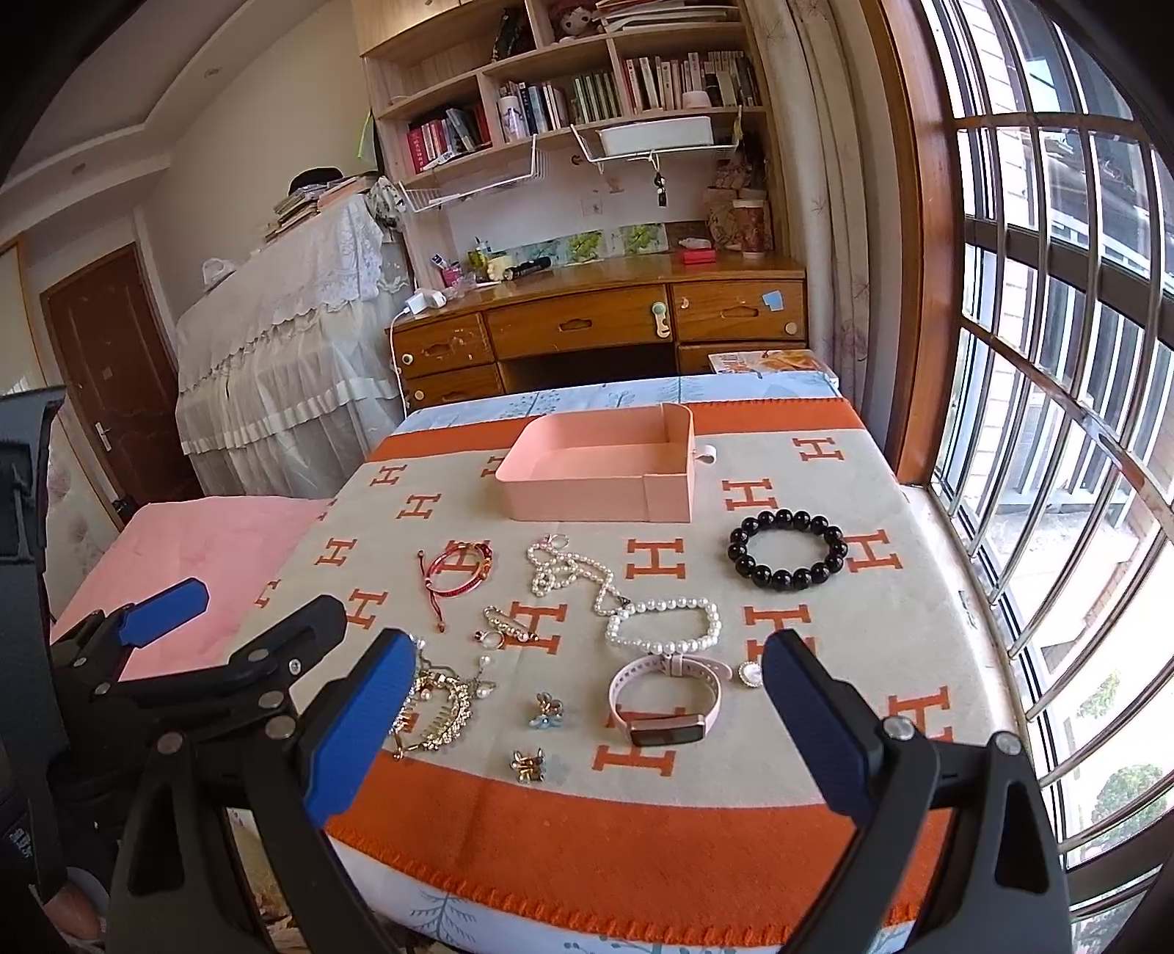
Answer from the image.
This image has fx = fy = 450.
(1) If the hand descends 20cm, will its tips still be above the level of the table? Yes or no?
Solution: no
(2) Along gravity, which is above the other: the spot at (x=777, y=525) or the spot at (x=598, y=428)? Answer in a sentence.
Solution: The spot at (x=598, y=428) is higher.
